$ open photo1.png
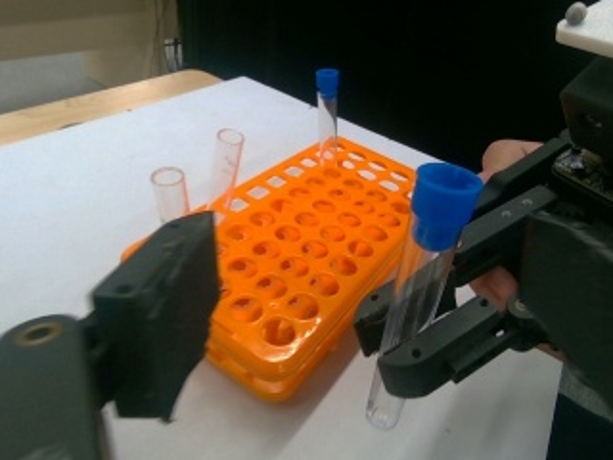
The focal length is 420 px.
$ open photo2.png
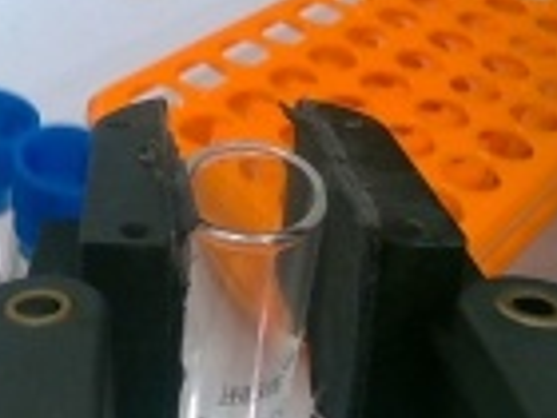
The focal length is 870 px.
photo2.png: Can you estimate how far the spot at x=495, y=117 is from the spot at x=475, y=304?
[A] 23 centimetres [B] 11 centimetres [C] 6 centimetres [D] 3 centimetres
A

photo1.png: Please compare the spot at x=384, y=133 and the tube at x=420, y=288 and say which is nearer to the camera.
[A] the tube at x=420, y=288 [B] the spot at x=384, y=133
A

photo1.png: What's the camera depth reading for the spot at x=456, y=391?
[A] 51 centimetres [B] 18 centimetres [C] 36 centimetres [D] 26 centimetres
D

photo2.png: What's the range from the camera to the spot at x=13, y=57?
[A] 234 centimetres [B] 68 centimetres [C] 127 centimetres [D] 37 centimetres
D

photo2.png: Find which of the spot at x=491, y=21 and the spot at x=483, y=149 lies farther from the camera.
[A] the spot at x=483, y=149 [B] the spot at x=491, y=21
B

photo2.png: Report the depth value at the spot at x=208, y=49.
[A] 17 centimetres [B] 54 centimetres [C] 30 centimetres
C

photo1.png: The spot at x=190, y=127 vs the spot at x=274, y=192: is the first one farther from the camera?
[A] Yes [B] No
A

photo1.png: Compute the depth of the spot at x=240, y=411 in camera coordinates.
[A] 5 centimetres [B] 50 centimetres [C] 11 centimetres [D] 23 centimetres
D

